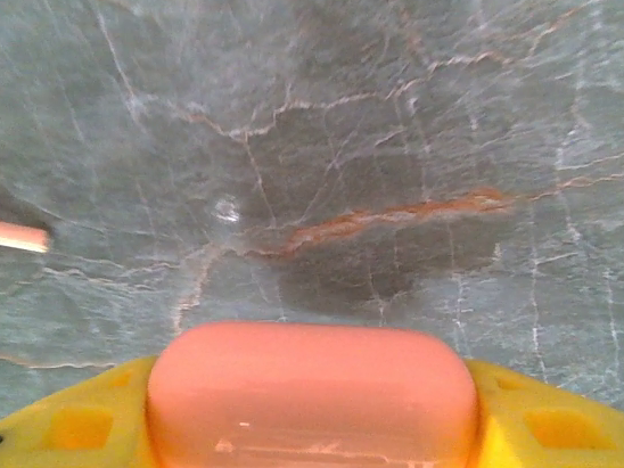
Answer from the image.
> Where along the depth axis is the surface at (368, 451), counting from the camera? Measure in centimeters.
6.8 cm
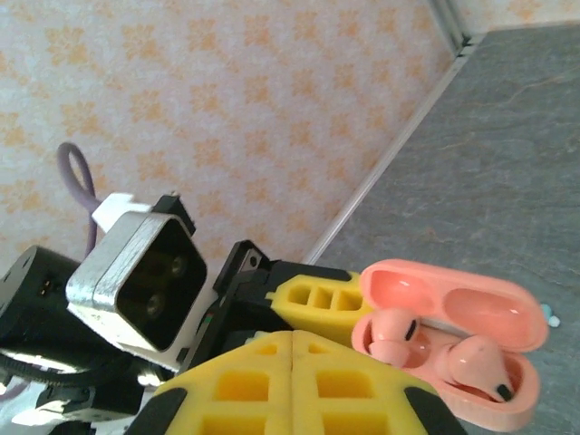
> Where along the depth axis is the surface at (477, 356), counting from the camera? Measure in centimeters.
10.5 cm
